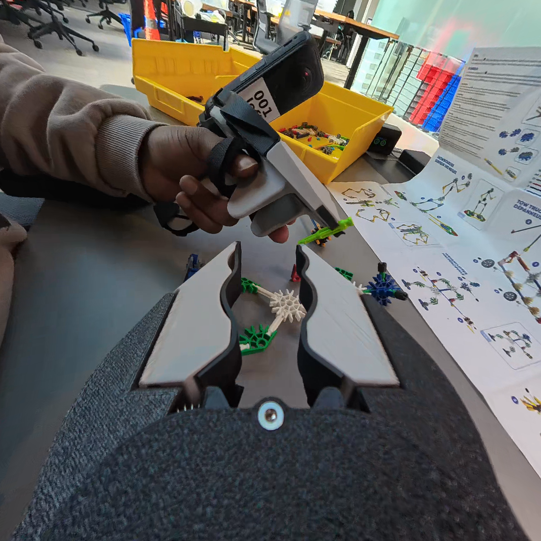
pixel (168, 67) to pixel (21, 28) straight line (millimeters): 4625
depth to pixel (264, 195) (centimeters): 15.4
